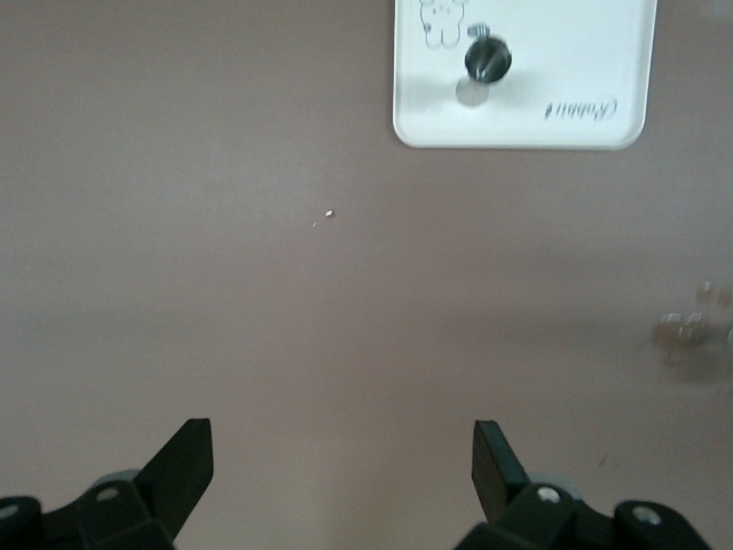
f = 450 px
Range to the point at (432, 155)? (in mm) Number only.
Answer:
571
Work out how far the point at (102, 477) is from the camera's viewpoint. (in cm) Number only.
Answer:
67.2
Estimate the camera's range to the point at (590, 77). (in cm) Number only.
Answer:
54.2
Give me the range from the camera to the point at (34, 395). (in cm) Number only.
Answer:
66.0
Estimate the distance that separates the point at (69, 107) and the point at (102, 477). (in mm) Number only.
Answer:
540
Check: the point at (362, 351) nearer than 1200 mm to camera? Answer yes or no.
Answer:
yes
